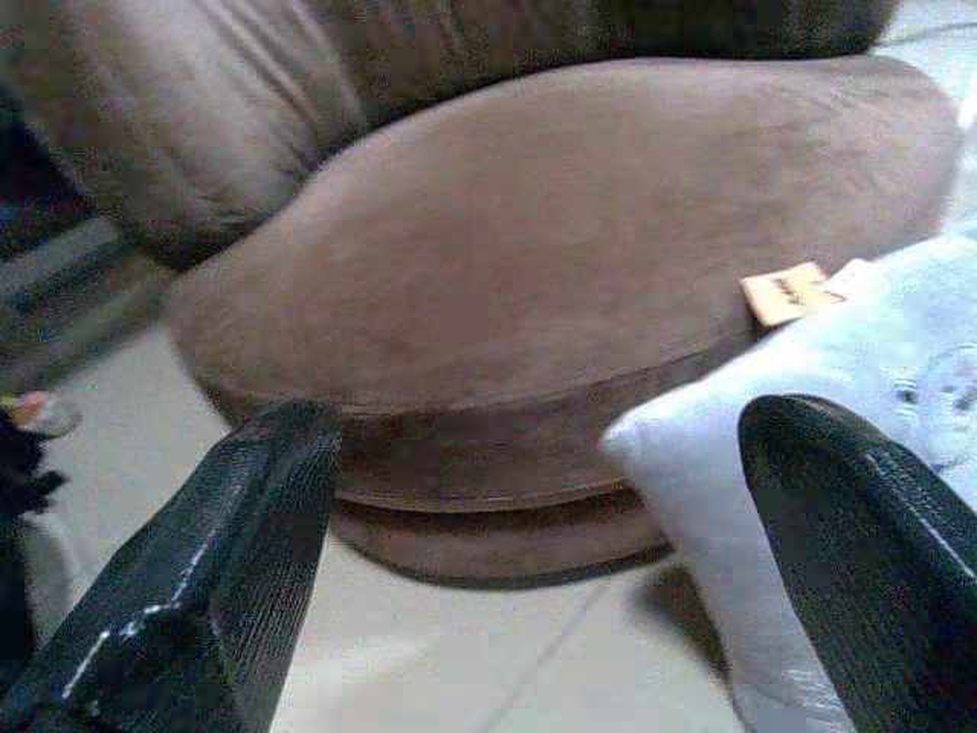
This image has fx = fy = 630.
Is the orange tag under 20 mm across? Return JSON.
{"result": false}
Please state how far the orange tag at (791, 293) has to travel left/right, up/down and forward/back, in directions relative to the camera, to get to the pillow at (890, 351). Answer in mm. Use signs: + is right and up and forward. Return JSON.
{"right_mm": 37, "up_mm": -39, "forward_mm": -43}
